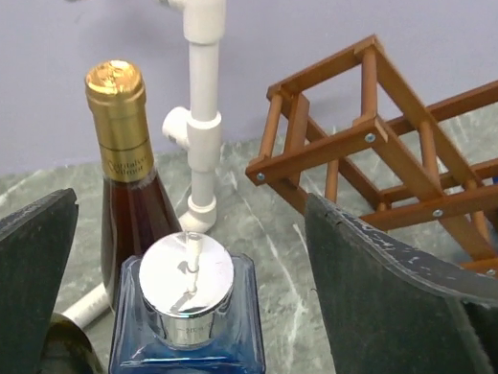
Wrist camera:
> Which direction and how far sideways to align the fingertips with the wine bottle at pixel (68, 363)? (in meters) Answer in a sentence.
The off-center distance of the wine bottle at pixel (68, 363) from the gripper centerline is 0.071 meters left.
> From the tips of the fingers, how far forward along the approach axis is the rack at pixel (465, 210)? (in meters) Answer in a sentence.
The axial distance from the jaws to the rack at pixel (465, 210) is 0.100 meters.
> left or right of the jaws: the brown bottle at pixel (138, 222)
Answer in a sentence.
The lateral correction needed for the brown bottle at pixel (138, 222) is to the left.
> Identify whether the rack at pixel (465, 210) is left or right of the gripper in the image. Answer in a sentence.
To line up with the rack at pixel (465, 210), the gripper must shift right.
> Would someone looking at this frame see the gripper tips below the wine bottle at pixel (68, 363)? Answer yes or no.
No.
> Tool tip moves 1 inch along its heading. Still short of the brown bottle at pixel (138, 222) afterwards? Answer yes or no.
yes
